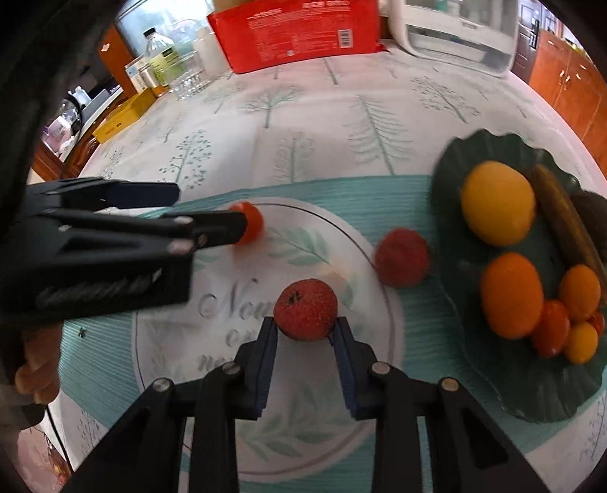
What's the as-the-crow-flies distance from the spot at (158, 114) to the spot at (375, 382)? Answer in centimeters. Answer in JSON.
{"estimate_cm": 53.5}
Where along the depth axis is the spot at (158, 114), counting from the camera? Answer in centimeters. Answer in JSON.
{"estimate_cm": 35.6}
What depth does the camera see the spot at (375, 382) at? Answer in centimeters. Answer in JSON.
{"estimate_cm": 6.9}
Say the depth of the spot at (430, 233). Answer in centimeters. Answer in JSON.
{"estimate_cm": 14.4}
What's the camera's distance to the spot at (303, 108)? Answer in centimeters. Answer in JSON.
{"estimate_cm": 23.8}
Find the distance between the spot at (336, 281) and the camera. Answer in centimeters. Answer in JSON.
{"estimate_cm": 14.2}
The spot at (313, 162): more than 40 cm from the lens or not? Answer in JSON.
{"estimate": false}
